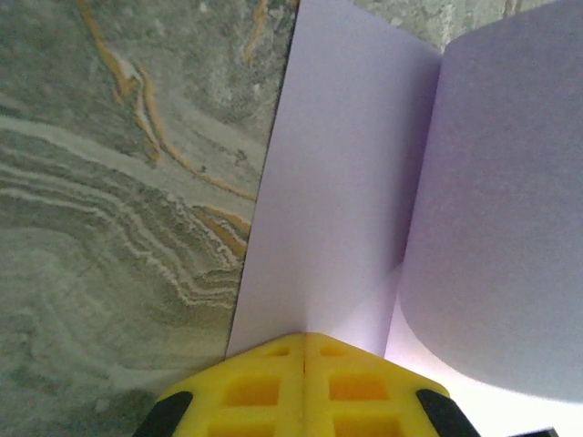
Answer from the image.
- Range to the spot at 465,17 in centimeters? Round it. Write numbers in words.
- Eight centimetres
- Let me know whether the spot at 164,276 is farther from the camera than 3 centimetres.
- Yes
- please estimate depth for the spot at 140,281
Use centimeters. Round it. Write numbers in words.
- Six centimetres
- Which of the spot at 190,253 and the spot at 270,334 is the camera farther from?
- The spot at 270,334
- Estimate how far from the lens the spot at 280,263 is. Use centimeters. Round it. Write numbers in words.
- Eight centimetres
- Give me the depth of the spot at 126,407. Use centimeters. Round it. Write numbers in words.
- Seven centimetres
